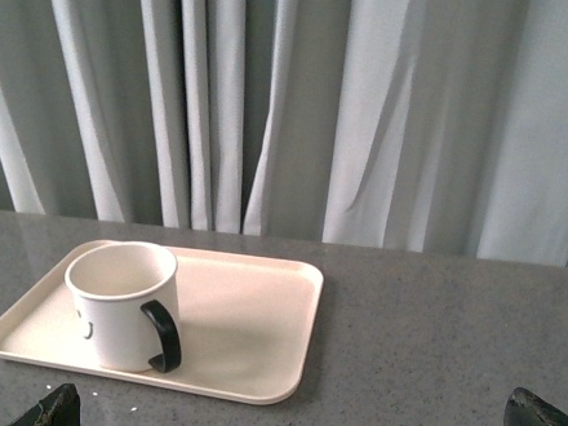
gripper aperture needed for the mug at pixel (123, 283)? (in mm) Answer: ~82 mm
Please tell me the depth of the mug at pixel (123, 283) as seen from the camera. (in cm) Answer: ~49.3 cm
